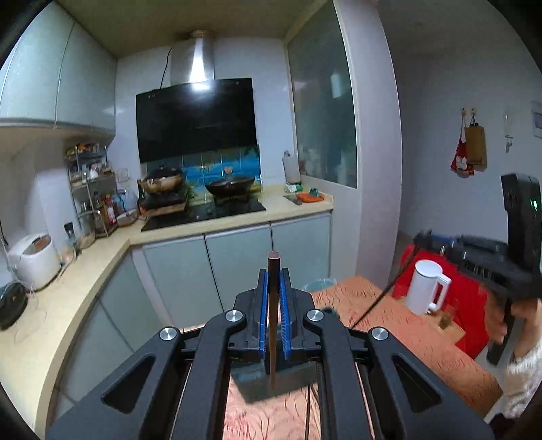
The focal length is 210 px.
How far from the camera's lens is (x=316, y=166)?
1.351 meters

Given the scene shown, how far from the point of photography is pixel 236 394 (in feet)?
1.087

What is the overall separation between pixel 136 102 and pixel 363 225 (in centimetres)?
164.9

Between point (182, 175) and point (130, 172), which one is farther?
point (130, 172)

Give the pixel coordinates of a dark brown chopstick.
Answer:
(273, 325)

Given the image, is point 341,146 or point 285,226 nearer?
point 341,146

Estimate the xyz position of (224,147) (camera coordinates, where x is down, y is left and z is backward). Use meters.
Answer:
(-0.538, 0.321, -1.356)

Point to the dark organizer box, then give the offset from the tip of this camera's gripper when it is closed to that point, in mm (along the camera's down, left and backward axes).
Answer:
[261,382], offset (235, 15, -150)

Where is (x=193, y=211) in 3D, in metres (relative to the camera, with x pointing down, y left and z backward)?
(-0.084, 0.486, -1.267)

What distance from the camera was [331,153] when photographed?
1136 mm

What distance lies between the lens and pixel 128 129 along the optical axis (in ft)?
3.899

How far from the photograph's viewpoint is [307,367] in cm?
29.7

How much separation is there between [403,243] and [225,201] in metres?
2.066

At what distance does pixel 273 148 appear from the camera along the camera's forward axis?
1.565m

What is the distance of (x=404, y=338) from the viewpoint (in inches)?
15.73

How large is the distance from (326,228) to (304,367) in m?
1.034

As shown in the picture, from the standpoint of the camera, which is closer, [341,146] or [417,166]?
[341,146]

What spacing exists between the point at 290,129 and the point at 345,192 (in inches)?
31.41

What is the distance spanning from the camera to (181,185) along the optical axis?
1.208 meters

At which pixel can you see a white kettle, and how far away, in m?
(425, 288), 0.660 m
